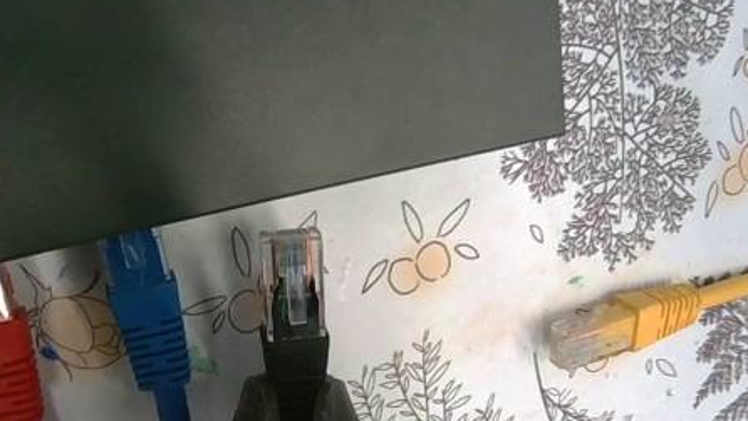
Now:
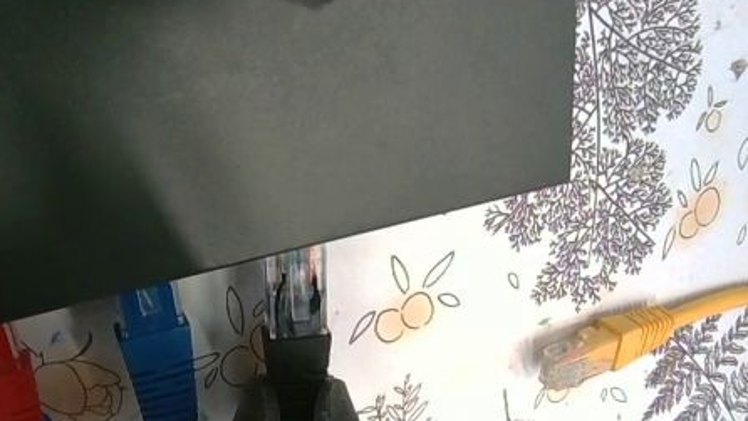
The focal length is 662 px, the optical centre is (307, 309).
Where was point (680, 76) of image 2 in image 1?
[709, 17]
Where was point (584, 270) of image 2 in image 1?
[616, 226]
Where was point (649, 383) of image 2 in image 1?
[702, 356]
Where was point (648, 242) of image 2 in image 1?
[687, 197]
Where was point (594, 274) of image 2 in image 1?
[628, 230]
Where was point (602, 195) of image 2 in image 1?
[631, 144]
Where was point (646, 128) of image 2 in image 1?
[675, 73]
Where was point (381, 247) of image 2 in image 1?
[390, 191]
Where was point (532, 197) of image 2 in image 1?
[551, 144]
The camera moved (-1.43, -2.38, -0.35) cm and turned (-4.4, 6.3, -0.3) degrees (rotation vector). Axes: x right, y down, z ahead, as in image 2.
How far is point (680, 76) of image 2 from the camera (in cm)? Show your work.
Same point in image 1: (709, 17)
Lens distortion: small
Without the rotation = (709, 17) rotated by (4.4, -6.3, 0.3) degrees = (629, -25)
Parallax in y = -25 - 76 = -101 px
Pixels from centre = -25 - 309 = -334 px
Depth = (focal length * move down - pixels from centre * move ahead) / parallax = (662 * (-2.38) - (-334) * (-0.35)) / (-101) = (-1575.56 - 116.9) / (-101) = -1692.46 / (-101) = 16.8 cm
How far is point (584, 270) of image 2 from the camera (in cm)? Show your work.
Same point in image 1: (616, 226)
Lens distortion: small
Without the rotation = (616, 226) rotated by (4.4, -6.3, 0.3) degrees = (535, 180)
Parallax in y = 180 - 270 = -90 px
Pixels from centre = 180 - 309 = -129 px
Depth = (focal length * move down - pixels from centre * move ahead) / parallax = (662 * (-2.38) - (-129) * (-0.35)) / (-90) = (-1575.56 - 45.15) / (-90) = -1620.71 / (-90) = 18.0 cm
